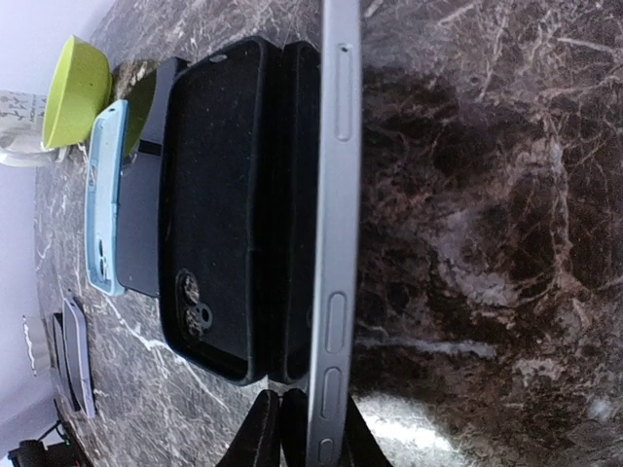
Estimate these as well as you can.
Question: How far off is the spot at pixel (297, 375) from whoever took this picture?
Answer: 4.7 inches

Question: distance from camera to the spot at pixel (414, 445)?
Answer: 3.7 inches

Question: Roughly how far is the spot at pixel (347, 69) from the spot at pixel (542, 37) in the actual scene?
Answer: 2.7 inches

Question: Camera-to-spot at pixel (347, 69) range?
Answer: 2.2 inches

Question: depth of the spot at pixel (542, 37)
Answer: 2.7 inches

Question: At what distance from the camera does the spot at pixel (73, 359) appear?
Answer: 13.1 inches

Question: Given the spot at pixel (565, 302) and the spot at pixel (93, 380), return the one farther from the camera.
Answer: the spot at pixel (93, 380)

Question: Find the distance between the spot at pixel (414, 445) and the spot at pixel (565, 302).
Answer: 2.7 inches

